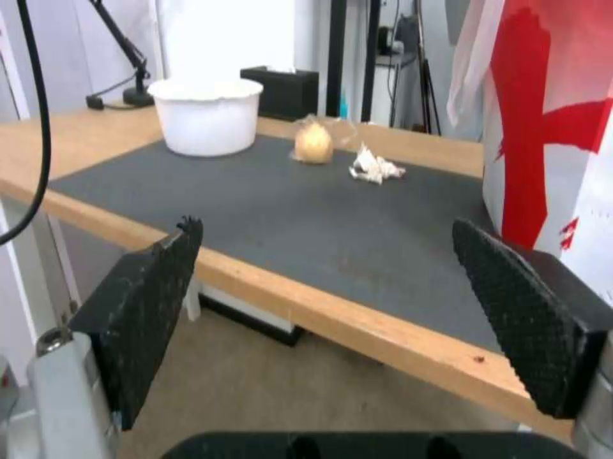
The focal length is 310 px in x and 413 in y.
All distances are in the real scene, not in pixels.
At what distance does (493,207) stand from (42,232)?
4.302 feet

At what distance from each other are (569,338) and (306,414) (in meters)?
1.180

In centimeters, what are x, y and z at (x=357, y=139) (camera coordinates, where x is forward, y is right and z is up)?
(76.5, 12.1, 16.9)

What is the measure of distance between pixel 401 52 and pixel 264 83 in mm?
1547

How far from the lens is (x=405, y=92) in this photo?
2293mm

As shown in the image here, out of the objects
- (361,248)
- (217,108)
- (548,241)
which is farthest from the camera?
(217,108)

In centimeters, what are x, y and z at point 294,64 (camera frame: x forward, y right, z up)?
(97.6, -4.5, 39.6)

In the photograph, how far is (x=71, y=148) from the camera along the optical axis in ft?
2.212

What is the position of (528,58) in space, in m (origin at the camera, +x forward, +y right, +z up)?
(0.285, 0.204, 0.120)

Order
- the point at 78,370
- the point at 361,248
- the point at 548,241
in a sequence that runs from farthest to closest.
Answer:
the point at 361,248
the point at 548,241
the point at 78,370

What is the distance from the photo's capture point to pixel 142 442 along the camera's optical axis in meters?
1.060

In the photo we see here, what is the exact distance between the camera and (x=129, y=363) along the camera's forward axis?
7.9 cm

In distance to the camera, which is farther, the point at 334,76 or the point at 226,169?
the point at 334,76

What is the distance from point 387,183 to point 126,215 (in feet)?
1.425

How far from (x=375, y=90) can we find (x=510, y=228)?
171.4 centimetres

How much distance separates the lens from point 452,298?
1.147ft

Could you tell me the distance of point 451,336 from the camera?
310 mm

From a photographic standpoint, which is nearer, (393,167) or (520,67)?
(520,67)

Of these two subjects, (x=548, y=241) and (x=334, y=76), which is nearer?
(x=548, y=241)

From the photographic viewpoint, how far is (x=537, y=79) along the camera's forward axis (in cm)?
28.0

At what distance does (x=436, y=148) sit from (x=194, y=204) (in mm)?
556

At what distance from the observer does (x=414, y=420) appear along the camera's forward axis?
113.5 cm

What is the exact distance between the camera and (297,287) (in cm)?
35.5
